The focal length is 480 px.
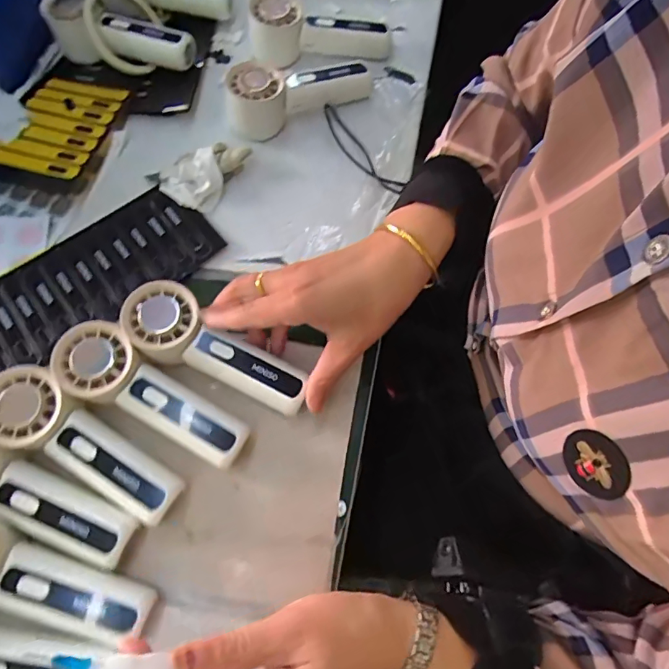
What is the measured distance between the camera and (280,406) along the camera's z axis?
1.245ft

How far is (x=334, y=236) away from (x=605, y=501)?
1.056 ft

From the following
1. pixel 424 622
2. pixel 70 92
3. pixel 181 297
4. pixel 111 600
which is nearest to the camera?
pixel 424 622

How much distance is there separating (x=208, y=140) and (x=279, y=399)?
1.004 ft

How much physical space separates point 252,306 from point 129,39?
371 millimetres

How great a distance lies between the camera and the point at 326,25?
1.737 ft

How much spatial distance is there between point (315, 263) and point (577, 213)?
169mm

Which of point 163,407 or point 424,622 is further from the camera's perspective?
point 163,407

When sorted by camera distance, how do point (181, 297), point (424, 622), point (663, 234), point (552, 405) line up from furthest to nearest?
1. point (181, 297)
2. point (424, 622)
3. point (552, 405)
4. point (663, 234)

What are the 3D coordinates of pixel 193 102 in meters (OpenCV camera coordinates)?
(-0.154, -0.253, 0.526)

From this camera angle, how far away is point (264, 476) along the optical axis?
0.379m

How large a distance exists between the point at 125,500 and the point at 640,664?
0.352 meters

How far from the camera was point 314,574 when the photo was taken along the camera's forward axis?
0.353 metres

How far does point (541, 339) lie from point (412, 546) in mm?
275

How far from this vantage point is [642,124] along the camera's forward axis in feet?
0.737

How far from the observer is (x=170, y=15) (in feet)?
1.897

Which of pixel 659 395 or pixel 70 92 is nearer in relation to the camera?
pixel 659 395

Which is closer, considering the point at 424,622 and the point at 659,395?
the point at 659,395

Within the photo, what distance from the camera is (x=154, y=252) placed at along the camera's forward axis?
462mm

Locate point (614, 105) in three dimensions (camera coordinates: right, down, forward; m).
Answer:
(0.136, -0.111, 0.234)

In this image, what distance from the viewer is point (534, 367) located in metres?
0.274

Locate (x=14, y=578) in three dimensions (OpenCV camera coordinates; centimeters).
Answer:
(-20.9, 16.0, 31.5)

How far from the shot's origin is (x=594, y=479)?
23.9 cm
